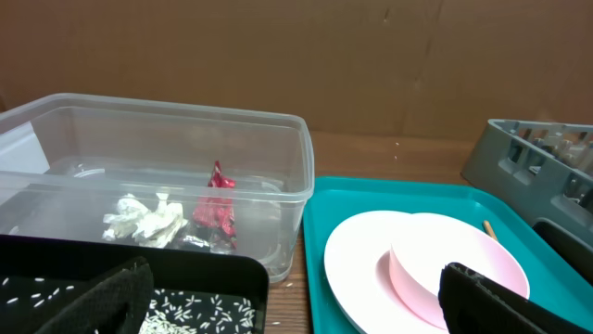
**Question:** The chopstick: still ahead of the fingertips after they advance 0.1m in the direction they face?
[A] No [B] Yes
**Answer:** B

**Question:** how far left-right is the chopstick relative to the hand
[A] 0.260m to the right [B] 0.260m to the left
**Answer:** A

